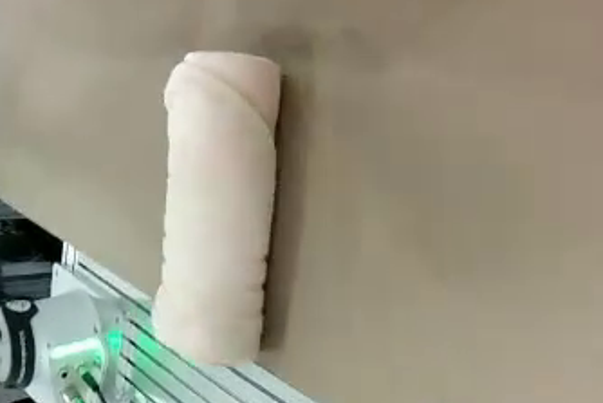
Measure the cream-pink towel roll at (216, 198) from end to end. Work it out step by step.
True span ≈ 21.3 cm
Edges: (208, 365), (224, 52)
Apparent span = √((224 − 208)² + (365 − 52)²) = 313 px
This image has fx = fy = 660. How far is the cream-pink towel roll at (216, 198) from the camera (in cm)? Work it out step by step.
Distance = focal length × true span ÷ apparent span = 660 × 21.3 ÷ 313 = 44.9 cm
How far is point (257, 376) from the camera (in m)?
0.71
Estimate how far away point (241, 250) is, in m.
0.44
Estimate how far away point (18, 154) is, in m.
0.85
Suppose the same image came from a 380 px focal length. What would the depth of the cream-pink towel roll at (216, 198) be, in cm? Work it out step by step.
Distance = focal length × true span ÷ apparent span = 380 × 21.3 ÷ 313 = 25.9 cm
